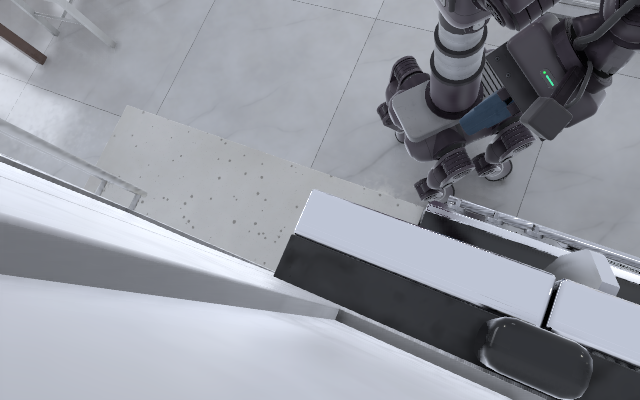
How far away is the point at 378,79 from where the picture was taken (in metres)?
2.36

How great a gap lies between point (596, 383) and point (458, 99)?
1310 millimetres

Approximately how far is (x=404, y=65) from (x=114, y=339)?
180.8 cm

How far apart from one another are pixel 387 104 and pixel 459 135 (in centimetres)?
39.5

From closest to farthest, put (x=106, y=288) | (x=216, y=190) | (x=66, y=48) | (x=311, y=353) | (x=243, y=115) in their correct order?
1. (x=106, y=288)
2. (x=311, y=353)
3. (x=216, y=190)
4. (x=243, y=115)
5. (x=66, y=48)

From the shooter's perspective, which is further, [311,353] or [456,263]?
[456,263]

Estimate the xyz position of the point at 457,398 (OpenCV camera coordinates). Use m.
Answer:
(0.039, 0.056, 0.132)

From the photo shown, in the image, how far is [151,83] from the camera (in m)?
2.67

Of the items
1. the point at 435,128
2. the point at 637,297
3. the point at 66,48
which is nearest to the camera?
the point at 637,297

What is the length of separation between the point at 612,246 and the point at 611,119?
0.57 meters

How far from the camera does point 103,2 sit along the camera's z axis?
292.9 cm

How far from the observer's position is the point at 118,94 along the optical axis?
270.5cm

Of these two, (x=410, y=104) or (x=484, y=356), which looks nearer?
(x=484, y=356)

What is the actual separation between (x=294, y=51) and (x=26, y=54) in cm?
164.9

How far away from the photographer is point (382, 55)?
2396 millimetres

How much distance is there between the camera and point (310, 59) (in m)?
2.48

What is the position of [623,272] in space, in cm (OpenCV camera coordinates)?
(69.4, 16.6, 106.5)

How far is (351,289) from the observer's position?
33.5 centimetres

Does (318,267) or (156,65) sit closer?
(318,267)

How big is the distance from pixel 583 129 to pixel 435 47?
1.13m

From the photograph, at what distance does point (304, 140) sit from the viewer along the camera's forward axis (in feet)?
7.75

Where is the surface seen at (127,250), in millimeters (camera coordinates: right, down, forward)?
(-32, 8, 77)

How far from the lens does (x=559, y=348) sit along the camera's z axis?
23.2 cm
